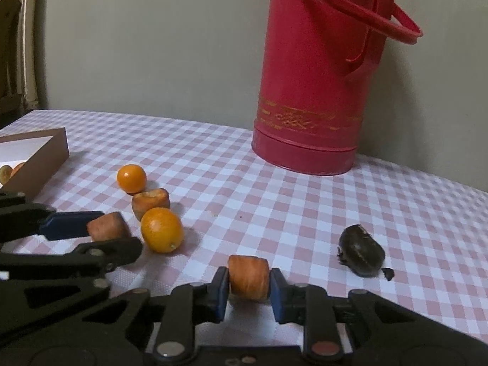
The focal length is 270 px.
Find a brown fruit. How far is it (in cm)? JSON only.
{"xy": [144, 201], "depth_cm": 21.3}
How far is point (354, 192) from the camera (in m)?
0.302
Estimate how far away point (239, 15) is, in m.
0.364
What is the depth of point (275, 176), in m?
0.314
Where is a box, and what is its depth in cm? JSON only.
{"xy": [44, 150], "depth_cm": 24.3}
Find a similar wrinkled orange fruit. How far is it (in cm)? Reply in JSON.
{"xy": [162, 227], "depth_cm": 18.0}
